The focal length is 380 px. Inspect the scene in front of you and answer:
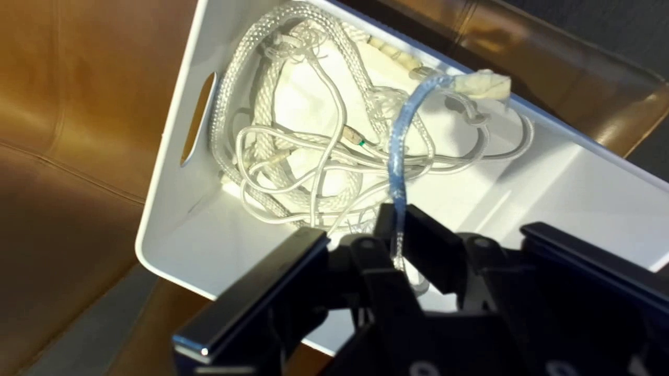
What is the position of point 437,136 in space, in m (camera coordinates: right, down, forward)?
(0.114, -0.058, 0.425)

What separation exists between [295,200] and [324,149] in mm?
79

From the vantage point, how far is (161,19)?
43.3 cm

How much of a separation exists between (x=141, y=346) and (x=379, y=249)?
39.0 cm

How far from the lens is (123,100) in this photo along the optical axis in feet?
1.58

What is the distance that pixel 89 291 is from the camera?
15.86 inches

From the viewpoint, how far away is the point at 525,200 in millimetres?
444

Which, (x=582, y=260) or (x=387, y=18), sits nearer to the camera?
(x=582, y=260)

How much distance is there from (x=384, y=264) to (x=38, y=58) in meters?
0.56

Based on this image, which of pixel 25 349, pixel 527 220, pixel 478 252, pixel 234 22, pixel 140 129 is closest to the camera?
pixel 478 252

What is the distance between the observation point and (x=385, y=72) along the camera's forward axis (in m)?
0.40

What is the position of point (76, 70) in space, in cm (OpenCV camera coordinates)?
(-32.1, -14.7, 47.8)

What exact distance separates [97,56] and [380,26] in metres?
0.39

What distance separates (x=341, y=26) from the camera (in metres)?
0.37

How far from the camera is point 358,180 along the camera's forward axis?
0.46m

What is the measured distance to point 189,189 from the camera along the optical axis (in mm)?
413

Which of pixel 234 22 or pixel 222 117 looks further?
pixel 222 117
